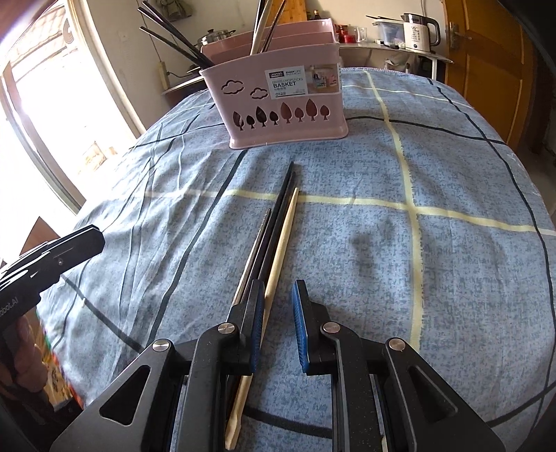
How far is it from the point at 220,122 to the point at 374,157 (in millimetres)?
253

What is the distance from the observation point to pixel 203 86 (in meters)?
1.206

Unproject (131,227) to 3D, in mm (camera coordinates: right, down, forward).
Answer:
(-167, -7, 205)

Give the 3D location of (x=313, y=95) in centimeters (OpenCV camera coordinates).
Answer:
(3.8, -14.1, 18.4)

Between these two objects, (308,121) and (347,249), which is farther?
(308,121)

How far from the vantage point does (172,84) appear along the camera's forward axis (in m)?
1.165

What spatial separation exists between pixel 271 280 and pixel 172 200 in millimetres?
150

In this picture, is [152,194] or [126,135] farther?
[126,135]

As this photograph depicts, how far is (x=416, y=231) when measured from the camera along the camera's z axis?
128 mm

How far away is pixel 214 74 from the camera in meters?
0.169

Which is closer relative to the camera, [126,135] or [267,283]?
[267,283]

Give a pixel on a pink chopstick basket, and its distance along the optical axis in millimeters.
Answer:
[281, 104], 198 millimeters

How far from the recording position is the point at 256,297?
10.2 centimetres

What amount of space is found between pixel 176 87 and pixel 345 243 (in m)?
1.565

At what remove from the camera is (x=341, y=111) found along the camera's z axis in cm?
19.8

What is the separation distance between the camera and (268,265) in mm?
142

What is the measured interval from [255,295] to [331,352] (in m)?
0.048

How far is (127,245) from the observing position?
0.629 feet
